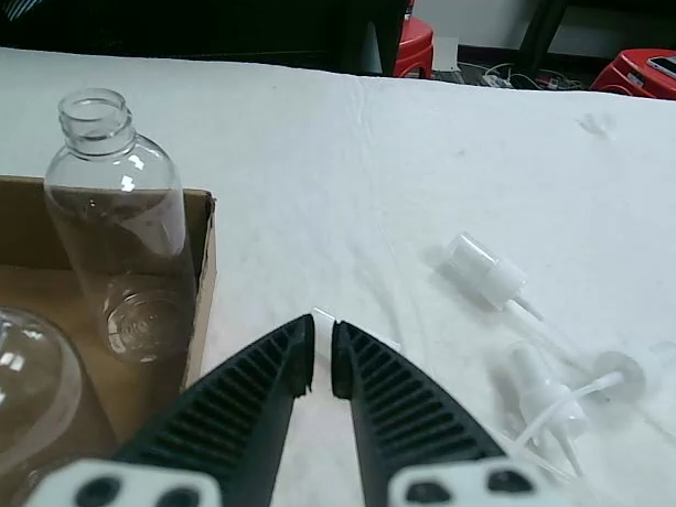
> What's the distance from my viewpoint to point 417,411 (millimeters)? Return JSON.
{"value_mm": 96}
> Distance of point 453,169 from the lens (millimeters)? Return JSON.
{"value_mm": 333}
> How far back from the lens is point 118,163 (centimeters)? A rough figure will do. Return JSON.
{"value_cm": 15}
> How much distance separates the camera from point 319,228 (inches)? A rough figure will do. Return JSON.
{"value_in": 11}
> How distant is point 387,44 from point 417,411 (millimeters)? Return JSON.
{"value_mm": 669}
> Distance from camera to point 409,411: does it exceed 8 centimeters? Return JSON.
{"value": true}
